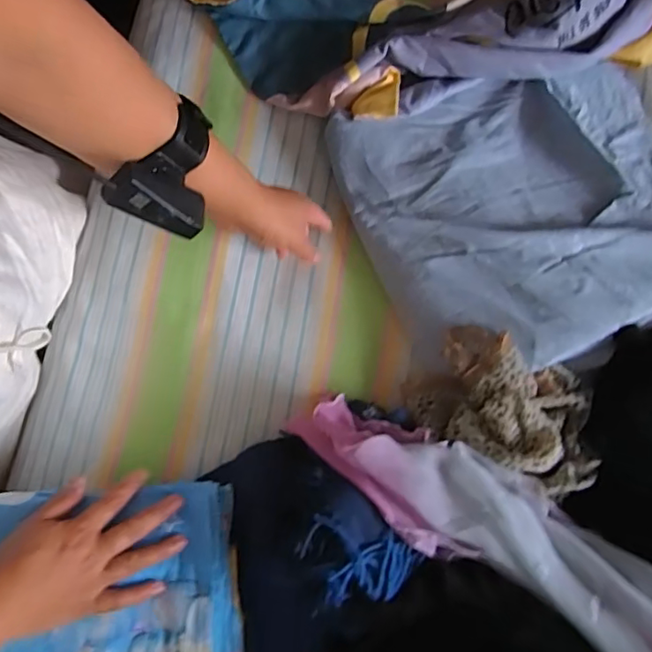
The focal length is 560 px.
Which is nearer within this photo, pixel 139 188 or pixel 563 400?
pixel 139 188

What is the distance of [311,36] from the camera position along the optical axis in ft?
2.089

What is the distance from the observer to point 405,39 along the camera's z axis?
23.48 inches

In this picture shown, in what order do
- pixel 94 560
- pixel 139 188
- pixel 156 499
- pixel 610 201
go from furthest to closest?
pixel 610 201 → pixel 156 499 → pixel 94 560 → pixel 139 188

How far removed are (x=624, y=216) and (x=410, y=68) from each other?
27.7 cm

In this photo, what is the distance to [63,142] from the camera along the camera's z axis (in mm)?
338

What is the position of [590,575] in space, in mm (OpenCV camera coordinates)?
(229, 215, 539)

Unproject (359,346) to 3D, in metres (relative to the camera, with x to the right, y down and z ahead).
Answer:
(0.036, 0.020, 0.642)

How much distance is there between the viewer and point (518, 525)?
533 millimetres

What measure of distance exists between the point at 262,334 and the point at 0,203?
0.944ft

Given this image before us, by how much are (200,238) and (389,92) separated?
0.267 meters

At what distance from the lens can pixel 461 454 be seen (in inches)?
21.68

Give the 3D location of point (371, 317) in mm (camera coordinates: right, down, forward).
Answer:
(49, -12, 637)

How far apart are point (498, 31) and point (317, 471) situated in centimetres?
49.6

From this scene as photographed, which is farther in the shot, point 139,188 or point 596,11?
point 596,11

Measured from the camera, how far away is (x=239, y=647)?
52.7 cm

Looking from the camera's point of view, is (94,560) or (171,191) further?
(94,560)

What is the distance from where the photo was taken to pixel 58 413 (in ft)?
1.977

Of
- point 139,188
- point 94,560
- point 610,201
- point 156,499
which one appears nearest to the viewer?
point 139,188

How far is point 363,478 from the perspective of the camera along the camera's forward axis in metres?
0.535

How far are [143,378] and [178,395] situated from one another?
0.045 metres

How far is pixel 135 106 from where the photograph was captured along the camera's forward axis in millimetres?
335

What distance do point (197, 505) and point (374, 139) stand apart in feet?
1.360
